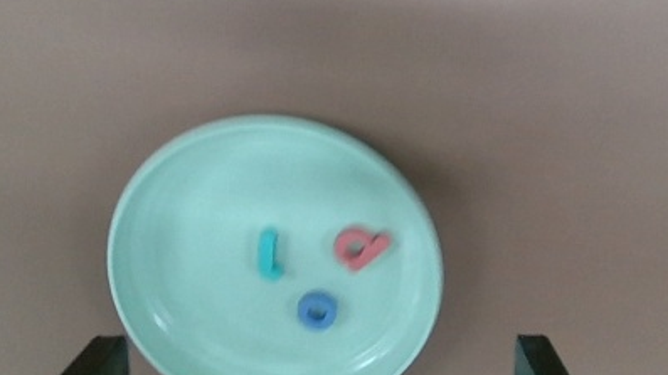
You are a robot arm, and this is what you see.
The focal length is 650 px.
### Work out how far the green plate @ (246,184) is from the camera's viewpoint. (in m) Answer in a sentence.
Along the camera's viewing axis, the green plate is 0.392 m out.

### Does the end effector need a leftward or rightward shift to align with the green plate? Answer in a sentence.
To reach the green plate, the hand has to go left.

